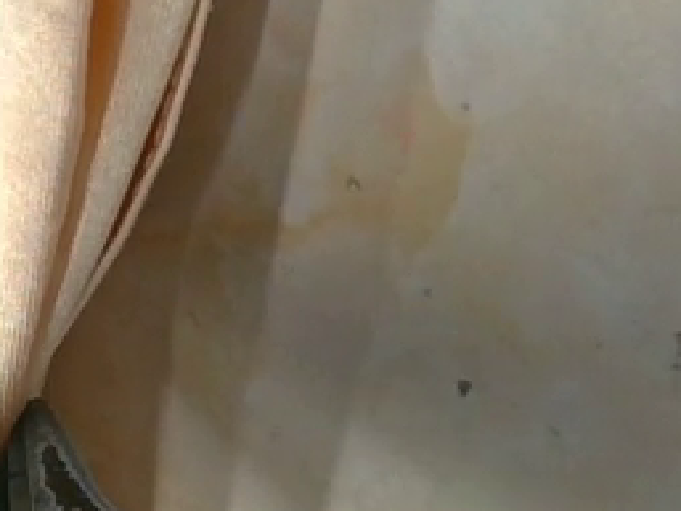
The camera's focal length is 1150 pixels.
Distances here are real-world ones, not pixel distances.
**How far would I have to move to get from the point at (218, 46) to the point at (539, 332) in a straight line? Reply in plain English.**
Estimated: 4.8 centimeters.

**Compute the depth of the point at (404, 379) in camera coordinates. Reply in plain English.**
13.1 centimeters from the camera.

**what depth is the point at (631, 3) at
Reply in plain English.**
It's 10.5 centimeters away.

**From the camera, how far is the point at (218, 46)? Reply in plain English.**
13.5 centimeters.

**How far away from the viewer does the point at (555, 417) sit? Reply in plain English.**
Estimated at 12.0 centimeters.

